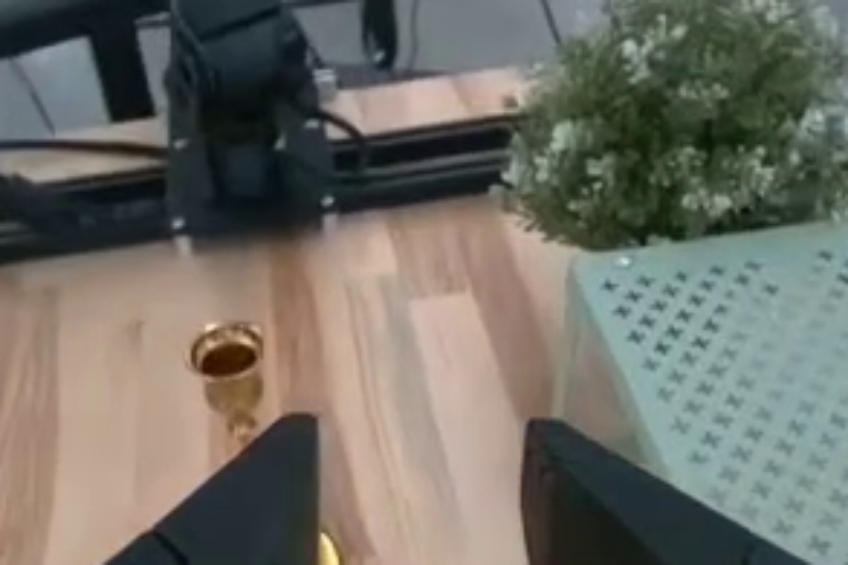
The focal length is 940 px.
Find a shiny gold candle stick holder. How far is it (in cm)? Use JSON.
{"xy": [227, 349], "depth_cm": 37.3}
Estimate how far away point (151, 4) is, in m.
0.944
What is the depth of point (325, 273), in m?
0.642
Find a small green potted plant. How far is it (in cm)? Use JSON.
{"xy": [690, 134], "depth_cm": 43.5}
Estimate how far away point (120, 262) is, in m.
0.676
